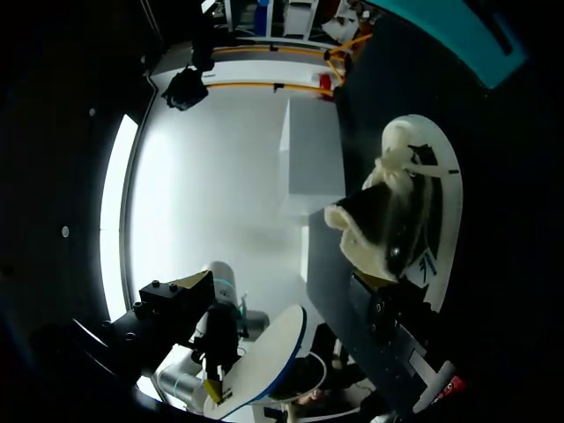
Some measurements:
Q: Estimate the camera's range to the point at 374,267. No need to be exact.
A: 190 mm.
Q: Along the camera's depth axis, how much farther is the point at 393,97 than the point at 394,127? No need to be exact.
A: 60 mm.
Q: Which sits in front relative to the camera, the point at 357,92 or the point at 380,228?
A: The point at 380,228.
Q: What's the z-distance of the point at 136,154 from the camera? No need to be exact.
A: 1668 mm.
Q: If you measured straight from the point at 393,97 to the point at 380,228 with a ruler, what would you get? No need to be exact.
A: 237 mm.
Q: Along the viewing direction, how far away is the point at 141,203? No need to be exact.
A: 1590 mm.
Q: Quick check: how far is the point at 394,127 from the point at 136,154? No need to be exact.
A: 2501 mm.
